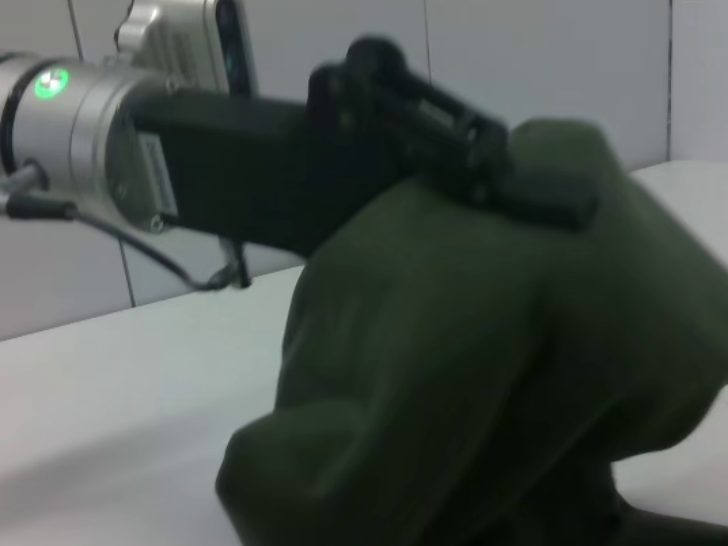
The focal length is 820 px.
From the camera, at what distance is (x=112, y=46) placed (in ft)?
2.495

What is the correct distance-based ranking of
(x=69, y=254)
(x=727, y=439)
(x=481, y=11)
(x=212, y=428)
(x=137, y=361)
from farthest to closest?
(x=481, y=11)
(x=69, y=254)
(x=137, y=361)
(x=212, y=428)
(x=727, y=439)

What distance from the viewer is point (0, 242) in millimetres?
741

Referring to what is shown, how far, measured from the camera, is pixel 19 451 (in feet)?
1.738

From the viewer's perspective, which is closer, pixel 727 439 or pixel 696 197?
pixel 727 439

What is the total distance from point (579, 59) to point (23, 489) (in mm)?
852

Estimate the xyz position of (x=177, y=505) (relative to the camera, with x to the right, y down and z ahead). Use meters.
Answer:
(-0.101, 0.126, 0.443)

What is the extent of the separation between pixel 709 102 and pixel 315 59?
56.0 centimetres

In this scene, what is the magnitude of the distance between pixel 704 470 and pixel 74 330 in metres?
0.559

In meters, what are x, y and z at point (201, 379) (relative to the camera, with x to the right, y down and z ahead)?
(-0.122, 0.080, 0.616)

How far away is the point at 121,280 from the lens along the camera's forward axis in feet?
2.648

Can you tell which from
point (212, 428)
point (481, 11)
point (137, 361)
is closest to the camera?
point (212, 428)

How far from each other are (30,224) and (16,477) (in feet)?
1.046

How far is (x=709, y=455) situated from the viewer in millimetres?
433

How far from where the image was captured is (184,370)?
639 mm

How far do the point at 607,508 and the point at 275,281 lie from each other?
0.533 meters

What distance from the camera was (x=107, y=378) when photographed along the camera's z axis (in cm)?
64.0

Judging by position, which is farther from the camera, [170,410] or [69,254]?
[69,254]

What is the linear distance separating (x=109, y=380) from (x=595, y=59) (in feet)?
2.481

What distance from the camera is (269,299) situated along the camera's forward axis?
31.15 inches

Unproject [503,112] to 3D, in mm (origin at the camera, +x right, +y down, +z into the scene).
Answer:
(171, -198, 1022)

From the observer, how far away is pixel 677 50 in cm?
113.1

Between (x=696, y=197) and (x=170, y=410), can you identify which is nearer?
(x=170, y=410)
